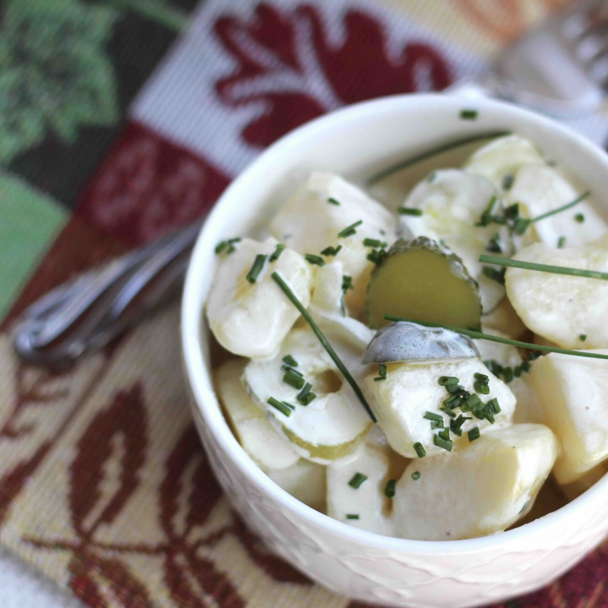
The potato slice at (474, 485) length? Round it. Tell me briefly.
Probably 4 cm.

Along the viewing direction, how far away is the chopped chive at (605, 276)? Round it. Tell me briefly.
The depth is 27 cm.

